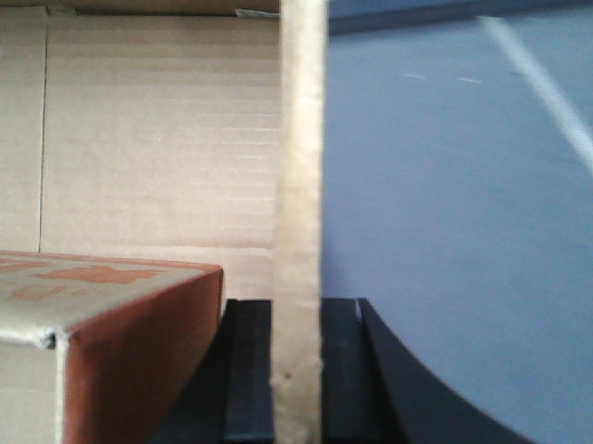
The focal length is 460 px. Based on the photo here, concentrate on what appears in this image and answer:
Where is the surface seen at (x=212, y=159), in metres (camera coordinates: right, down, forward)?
(-0.049, -0.028, 0.267)

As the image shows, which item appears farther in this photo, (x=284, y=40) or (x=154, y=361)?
(x=154, y=361)

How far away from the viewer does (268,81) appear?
273 millimetres

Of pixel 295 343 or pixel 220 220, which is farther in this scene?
pixel 220 220

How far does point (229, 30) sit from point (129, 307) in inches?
7.56

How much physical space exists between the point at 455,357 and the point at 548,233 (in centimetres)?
20.9

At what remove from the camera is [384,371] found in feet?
0.263

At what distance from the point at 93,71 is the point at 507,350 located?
46.6 cm

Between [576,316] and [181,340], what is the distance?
487 mm

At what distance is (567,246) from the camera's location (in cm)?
56.2

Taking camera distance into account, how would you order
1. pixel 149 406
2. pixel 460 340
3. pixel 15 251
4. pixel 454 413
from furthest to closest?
pixel 460 340
pixel 15 251
pixel 149 406
pixel 454 413

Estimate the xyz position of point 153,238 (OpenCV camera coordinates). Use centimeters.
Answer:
(-8.1, 1.8, 26.1)

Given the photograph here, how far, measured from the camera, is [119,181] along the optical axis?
265 mm

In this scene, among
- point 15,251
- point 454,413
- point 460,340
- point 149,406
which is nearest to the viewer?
point 454,413

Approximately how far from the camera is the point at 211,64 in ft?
0.883

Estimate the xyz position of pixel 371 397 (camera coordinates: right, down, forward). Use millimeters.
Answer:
(13, 34, 81)

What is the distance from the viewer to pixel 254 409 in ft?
0.252

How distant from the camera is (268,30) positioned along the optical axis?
0.905 feet

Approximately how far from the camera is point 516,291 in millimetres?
527

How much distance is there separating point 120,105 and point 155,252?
0.088 metres

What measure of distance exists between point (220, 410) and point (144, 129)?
0.221 m

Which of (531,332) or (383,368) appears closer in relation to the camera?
(383,368)

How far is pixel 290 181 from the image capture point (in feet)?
0.261
